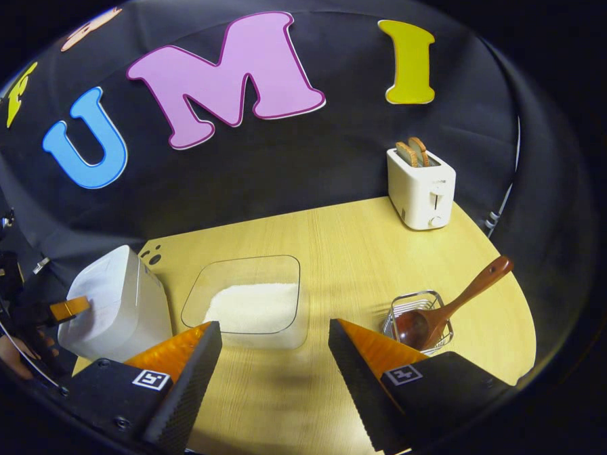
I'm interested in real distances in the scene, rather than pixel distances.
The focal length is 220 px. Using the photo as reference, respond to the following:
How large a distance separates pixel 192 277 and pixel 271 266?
0.279 m

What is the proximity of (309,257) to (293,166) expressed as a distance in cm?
26.1

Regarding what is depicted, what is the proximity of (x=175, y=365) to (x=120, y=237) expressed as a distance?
79.2 cm

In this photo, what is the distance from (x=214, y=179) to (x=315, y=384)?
0.558 m

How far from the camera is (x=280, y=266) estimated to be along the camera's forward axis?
39.5cm

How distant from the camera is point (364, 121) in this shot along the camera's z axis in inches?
17.93

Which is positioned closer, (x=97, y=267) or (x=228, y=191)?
(x=97, y=267)

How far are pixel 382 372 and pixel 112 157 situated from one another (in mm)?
650

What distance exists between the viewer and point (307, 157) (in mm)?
521

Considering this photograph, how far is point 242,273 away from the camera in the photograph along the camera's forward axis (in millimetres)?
428

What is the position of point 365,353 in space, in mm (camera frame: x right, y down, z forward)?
(36, 74, 94)

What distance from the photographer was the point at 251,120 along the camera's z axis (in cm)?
40.6

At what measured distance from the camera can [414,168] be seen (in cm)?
43.7

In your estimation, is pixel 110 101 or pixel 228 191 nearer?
pixel 110 101

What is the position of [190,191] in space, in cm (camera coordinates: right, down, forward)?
(-30.6, -11.7, 53.6)

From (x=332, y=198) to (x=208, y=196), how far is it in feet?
1.177

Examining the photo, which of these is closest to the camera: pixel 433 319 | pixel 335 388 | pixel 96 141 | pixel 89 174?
pixel 433 319

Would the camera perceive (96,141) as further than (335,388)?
Yes

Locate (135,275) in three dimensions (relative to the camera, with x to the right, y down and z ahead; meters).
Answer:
(-0.315, 0.105, 0.315)

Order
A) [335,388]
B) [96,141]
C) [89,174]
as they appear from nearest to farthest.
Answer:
[335,388]
[96,141]
[89,174]

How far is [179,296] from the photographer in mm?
469

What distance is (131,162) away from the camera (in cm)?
40.3

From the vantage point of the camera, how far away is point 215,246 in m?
0.629
